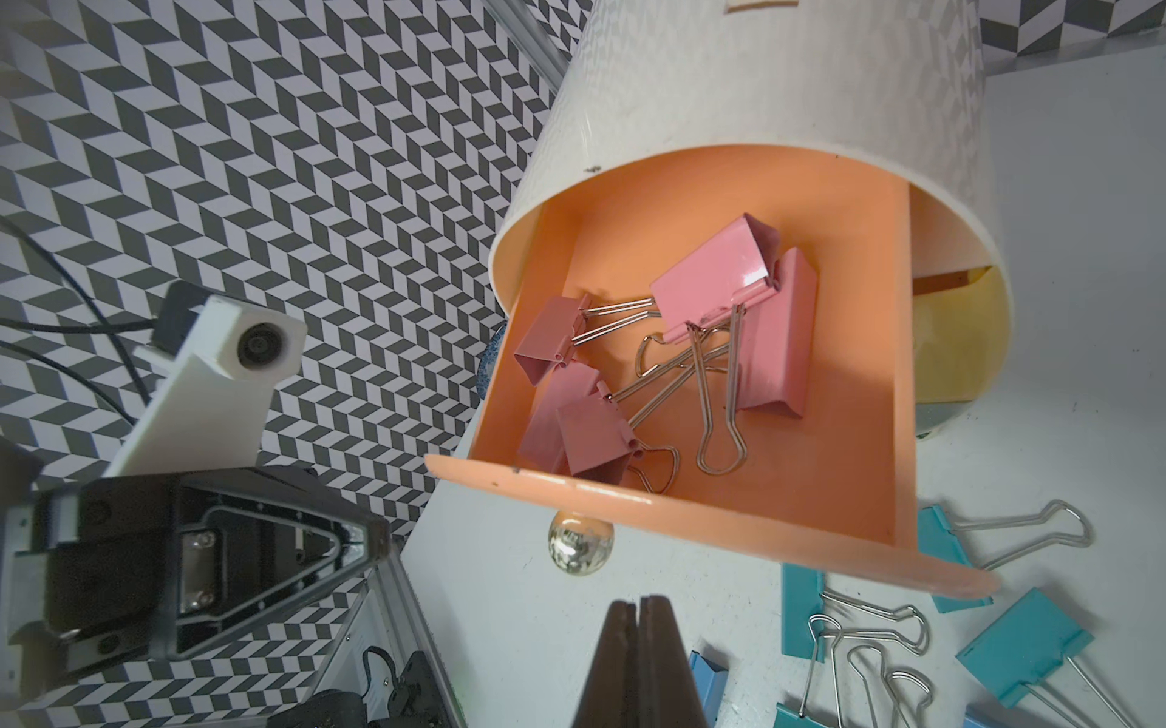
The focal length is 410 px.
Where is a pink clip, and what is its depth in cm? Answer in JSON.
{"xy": [718, 279], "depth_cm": 15.0}
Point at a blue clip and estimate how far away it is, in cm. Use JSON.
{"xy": [803, 582], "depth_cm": 25.3}
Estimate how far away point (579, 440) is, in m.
0.16
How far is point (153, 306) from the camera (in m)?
0.44
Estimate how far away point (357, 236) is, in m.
0.53
